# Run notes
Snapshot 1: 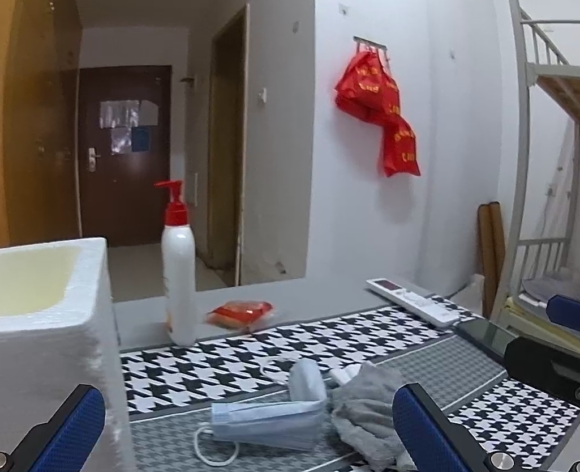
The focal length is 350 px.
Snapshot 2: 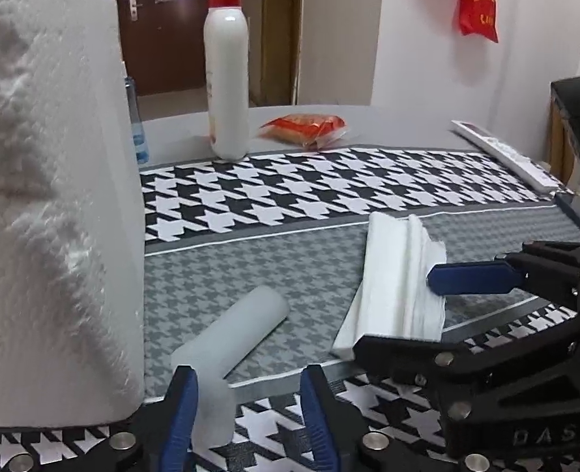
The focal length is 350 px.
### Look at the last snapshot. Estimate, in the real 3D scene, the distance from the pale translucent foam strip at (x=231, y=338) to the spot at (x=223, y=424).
about 0.041 m

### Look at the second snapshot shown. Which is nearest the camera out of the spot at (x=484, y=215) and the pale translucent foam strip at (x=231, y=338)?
the pale translucent foam strip at (x=231, y=338)

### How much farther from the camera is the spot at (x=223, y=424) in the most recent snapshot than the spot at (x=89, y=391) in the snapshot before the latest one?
0.041 m

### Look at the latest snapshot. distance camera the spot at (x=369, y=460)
about 0.066 m

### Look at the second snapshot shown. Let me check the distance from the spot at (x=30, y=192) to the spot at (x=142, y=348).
about 0.106 m

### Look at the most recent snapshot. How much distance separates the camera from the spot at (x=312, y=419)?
about 0.095 m

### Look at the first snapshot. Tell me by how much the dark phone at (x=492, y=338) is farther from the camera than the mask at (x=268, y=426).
about 0.199 m

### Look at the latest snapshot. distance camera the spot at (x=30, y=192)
about 0.062 m

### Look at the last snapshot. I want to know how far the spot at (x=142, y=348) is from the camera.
about 0.146 m

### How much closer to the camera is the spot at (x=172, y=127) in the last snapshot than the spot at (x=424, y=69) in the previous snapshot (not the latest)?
1.270 m

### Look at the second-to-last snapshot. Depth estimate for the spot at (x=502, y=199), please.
about 2.195 m

